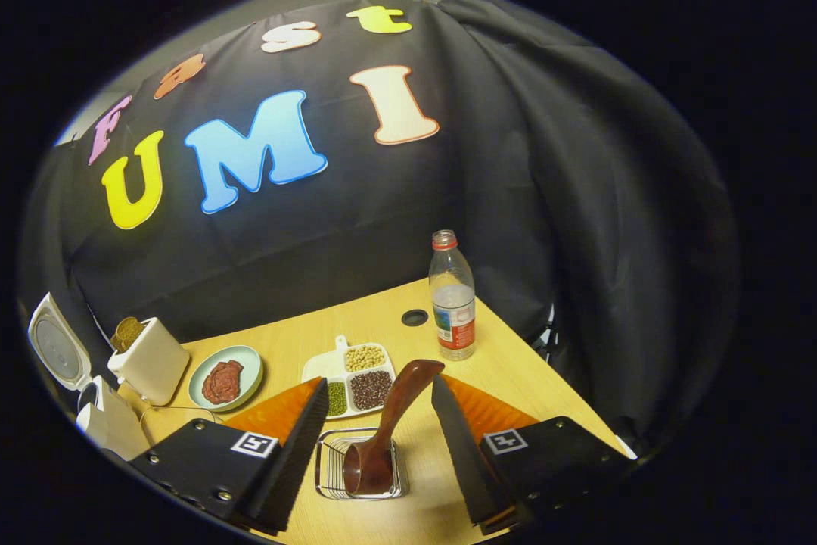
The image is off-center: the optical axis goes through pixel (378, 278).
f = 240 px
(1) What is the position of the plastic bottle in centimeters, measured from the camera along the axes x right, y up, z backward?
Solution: (8.8, -0.6, -28.3)
